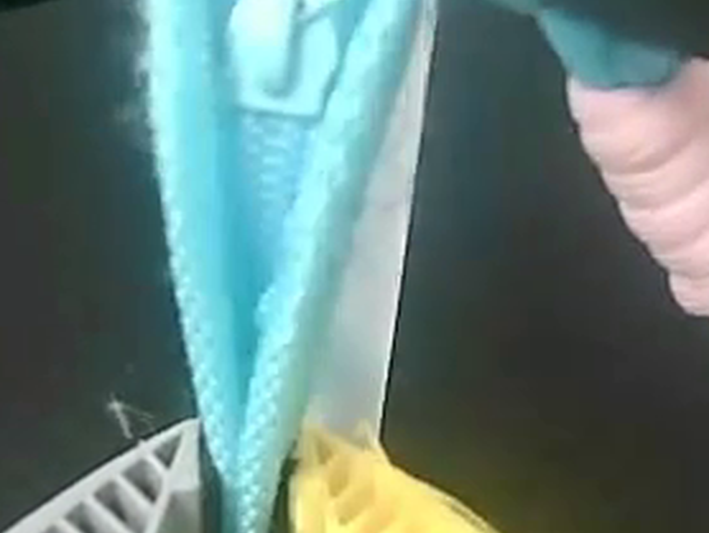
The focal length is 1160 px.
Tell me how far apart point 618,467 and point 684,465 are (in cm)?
1.8

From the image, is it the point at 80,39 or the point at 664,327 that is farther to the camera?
the point at 80,39

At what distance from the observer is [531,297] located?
37.7cm

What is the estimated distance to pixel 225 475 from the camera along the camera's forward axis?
0.13m

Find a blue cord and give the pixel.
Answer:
[582,54]

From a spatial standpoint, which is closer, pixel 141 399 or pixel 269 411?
pixel 269 411

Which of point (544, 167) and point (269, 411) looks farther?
point (544, 167)

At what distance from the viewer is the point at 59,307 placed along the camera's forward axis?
0.39m

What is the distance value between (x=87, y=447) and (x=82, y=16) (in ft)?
0.81

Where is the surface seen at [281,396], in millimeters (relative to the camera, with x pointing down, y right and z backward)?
(14, -8, -128)

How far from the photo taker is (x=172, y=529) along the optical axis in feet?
0.38

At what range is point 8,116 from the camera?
46.7 centimetres

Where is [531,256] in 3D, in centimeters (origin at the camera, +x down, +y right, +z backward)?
(-0.3, 6.0, -39.1)

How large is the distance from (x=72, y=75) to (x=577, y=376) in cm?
25.6

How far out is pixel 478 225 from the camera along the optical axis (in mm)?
403

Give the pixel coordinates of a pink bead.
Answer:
(697, 189)

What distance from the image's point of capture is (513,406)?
344 mm

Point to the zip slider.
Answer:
(269, 26)

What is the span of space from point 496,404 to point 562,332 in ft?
0.12

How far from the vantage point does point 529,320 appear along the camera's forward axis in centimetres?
37.0
